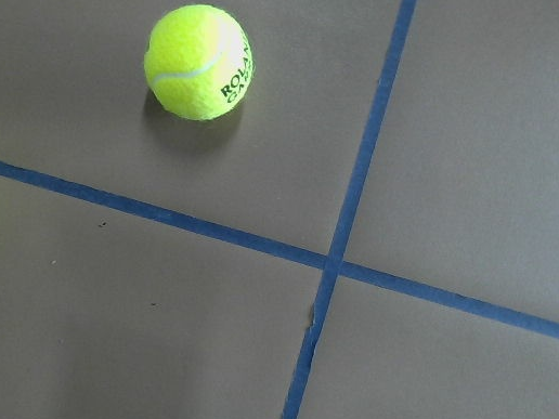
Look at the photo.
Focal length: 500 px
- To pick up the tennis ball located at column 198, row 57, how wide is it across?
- Approx. 6 centimeters.
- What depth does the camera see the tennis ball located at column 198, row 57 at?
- Approx. 29 centimeters.
